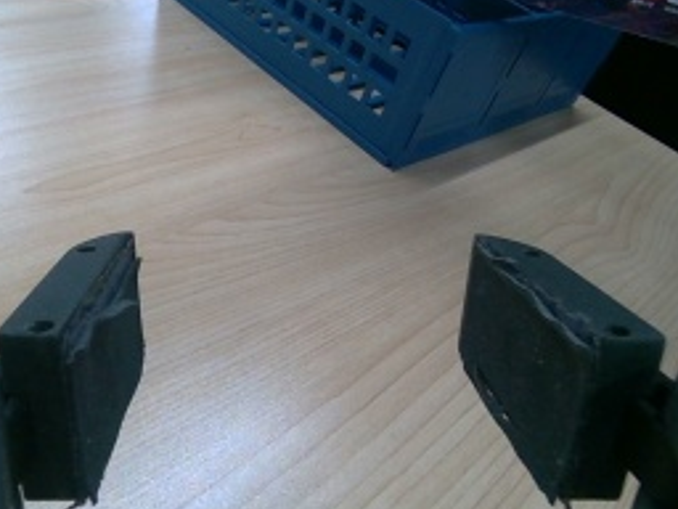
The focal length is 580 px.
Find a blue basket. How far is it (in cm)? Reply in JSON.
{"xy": [425, 64], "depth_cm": 30.3}
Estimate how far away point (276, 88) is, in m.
0.380
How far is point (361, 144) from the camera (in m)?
0.352
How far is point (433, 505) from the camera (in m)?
0.201
